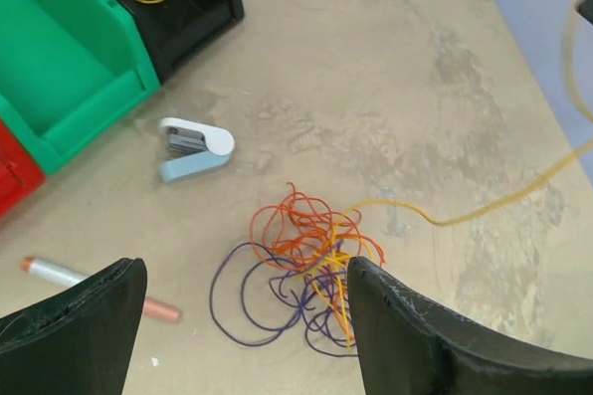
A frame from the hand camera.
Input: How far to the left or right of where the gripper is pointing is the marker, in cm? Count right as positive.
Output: -16.1
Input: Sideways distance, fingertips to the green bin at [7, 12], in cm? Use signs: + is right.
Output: -21.5
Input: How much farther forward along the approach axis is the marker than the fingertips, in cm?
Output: 9.1
